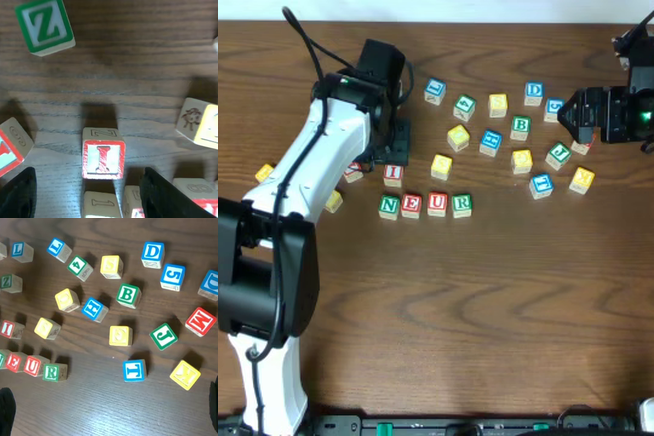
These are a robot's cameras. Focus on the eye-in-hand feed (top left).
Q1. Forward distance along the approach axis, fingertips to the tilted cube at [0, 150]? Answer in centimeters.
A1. 3.9 cm

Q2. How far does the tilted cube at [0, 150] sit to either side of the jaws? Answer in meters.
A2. left 0.059 m

